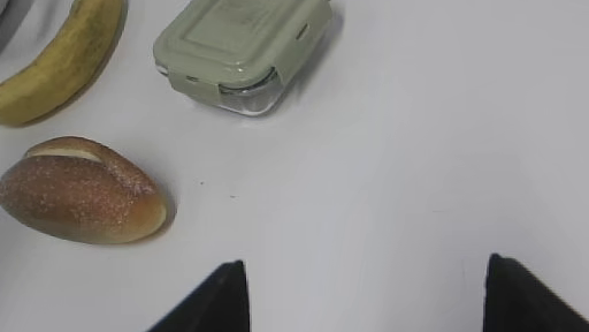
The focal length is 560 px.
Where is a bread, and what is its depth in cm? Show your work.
Location: (73, 189)
Endpoints: (70, 238), (101, 145)
Size in pixels = √((101 − 70)² + (238 − 145)²) = 98 px
Physical size ≈ 6.4 cm
Depth = focal length × physical size / size in pixels = 560 × 6.4 / 98 = 36.6 cm
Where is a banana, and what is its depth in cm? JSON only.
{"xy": [70, 60], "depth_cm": 47.0}
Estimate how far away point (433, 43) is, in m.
0.485
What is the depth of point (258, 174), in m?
0.423
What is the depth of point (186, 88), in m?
0.425
